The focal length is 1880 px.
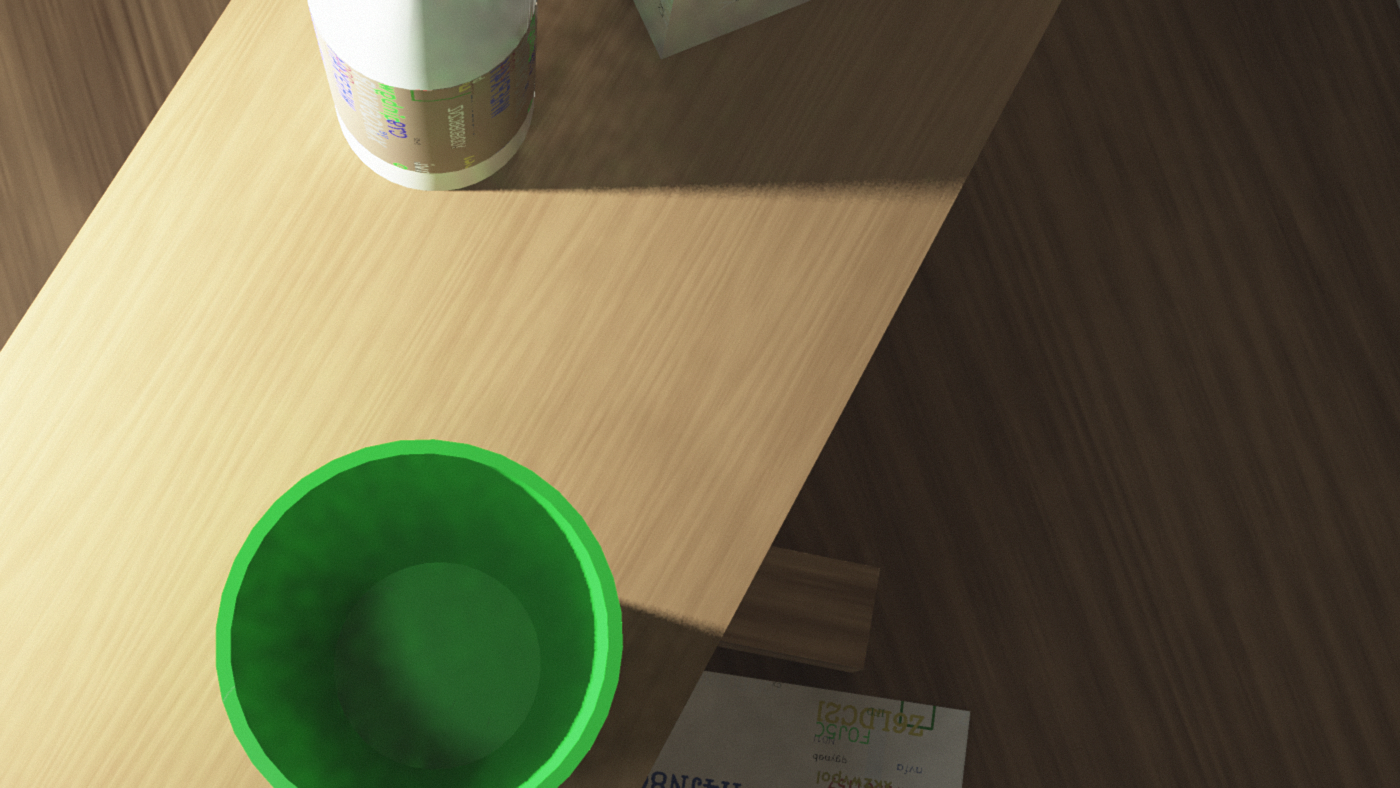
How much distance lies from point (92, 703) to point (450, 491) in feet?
0.392

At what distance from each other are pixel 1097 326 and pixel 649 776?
33.1 cm

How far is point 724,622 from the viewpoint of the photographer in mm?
480

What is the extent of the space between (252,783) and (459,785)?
64mm

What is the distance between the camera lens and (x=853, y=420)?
37.93 inches

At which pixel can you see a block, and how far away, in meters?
[806,610], 0.909 meters

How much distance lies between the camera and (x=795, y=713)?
91.2 cm

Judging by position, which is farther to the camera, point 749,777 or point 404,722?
point 749,777

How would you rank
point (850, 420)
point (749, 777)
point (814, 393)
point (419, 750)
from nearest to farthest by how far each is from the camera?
1. point (419, 750)
2. point (814, 393)
3. point (749, 777)
4. point (850, 420)

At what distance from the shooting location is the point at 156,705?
0.462m

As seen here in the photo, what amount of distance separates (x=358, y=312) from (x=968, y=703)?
535 millimetres

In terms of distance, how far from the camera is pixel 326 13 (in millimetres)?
409

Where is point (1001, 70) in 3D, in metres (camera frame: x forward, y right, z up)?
(0.518, 0.083, 0.089)

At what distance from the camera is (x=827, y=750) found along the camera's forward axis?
90.9 cm

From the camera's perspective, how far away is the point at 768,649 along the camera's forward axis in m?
0.903

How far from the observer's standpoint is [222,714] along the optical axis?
0.464 metres

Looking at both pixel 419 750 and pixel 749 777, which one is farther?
pixel 749 777

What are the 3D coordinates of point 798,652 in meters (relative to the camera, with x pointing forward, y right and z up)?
(0.904, 0.047, -0.124)
